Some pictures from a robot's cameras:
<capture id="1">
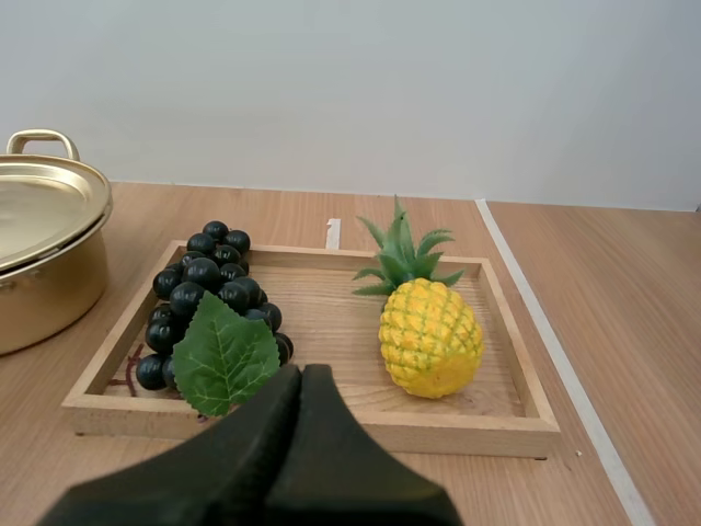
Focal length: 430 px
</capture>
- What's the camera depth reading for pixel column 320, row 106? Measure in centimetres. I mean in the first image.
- 42.9 cm
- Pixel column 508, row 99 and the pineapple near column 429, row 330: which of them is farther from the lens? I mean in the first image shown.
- pixel column 508, row 99
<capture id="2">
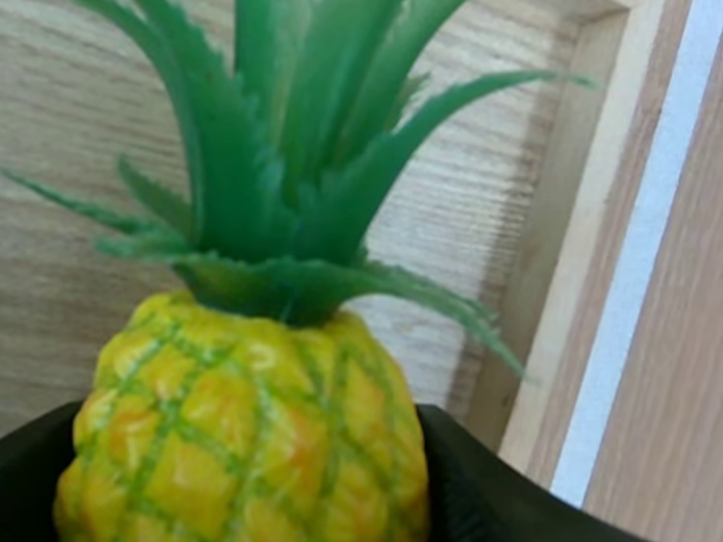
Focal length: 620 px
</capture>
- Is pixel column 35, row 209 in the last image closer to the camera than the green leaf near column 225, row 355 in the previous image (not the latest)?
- yes
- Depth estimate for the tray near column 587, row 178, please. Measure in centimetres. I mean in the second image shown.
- 13.1 cm
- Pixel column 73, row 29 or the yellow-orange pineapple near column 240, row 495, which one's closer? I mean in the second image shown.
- the yellow-orange pineapple near column 240, row 495
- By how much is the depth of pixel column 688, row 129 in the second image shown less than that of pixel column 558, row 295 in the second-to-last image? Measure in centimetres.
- 18.5 cm
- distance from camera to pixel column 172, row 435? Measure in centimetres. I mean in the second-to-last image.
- 23.1 cm
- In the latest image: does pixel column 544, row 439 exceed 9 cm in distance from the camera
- yes
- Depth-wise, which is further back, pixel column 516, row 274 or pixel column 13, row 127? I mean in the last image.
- pixel column 516, row 274
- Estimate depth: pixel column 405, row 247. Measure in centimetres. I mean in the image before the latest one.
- 28.7 cm
